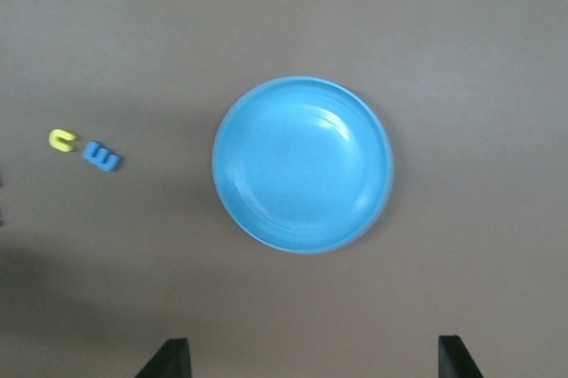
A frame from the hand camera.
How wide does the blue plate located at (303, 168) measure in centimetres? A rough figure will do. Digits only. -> 20
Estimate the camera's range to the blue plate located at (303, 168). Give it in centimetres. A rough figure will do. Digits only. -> 49
